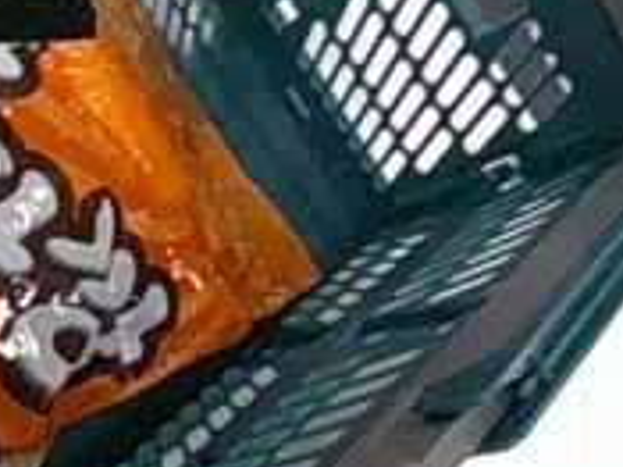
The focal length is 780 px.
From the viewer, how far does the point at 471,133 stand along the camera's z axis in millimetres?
263

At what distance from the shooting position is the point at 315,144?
0.312 metres

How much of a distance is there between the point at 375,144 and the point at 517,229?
100 millimetres

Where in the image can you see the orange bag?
(55, 194)

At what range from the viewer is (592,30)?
0.674 feet

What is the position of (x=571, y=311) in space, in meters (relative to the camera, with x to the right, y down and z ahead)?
(0.054, 0.016, 0.156)

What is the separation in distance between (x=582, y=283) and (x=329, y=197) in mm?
158

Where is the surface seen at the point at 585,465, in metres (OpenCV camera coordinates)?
(0.133, 0.112, 0.359)

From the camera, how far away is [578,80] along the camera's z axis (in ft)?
0.721

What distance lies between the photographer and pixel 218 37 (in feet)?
0.989

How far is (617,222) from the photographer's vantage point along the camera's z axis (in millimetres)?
174

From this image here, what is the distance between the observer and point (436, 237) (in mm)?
253

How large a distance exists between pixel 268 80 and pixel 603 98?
0.446 feet

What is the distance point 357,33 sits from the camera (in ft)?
0.910
